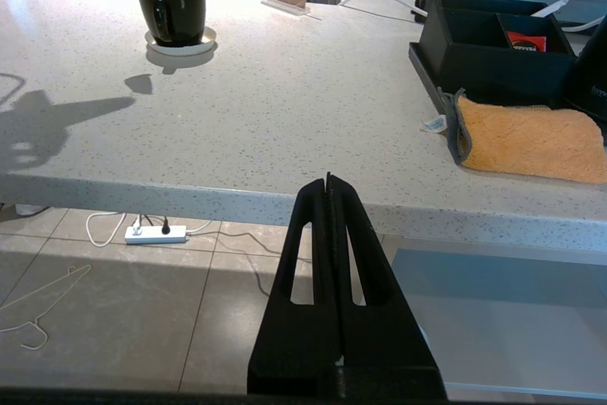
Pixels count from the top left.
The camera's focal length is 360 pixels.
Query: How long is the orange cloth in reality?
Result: 0.151 metres.
